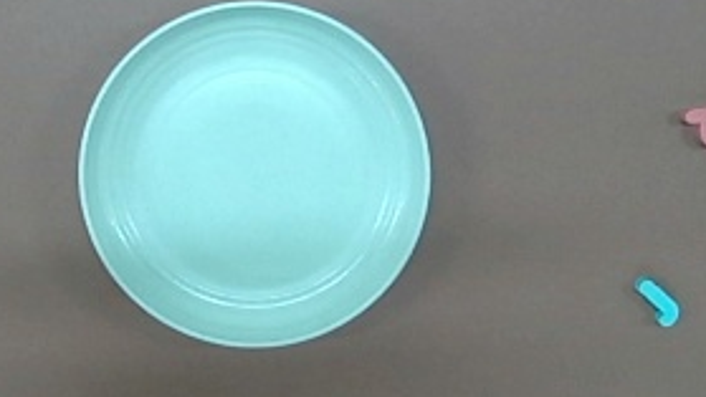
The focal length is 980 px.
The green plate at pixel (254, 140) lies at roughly 22.5 inches from the camera.
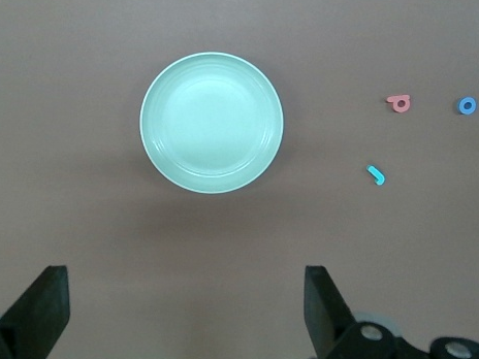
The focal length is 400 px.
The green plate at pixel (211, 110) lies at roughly 22.5 inches from the camera.
